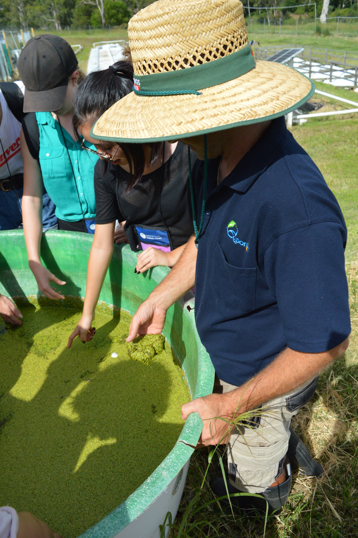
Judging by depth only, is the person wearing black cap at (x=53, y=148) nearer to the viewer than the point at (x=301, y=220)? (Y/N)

N.

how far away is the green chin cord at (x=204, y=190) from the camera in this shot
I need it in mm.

About 1228 mm.

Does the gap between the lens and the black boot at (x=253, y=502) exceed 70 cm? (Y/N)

Y.

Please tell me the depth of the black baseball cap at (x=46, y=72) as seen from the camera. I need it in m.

About 1.715 m.

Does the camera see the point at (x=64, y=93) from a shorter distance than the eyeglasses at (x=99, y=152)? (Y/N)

N.

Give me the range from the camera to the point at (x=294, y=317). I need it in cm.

About 101.7 cm.

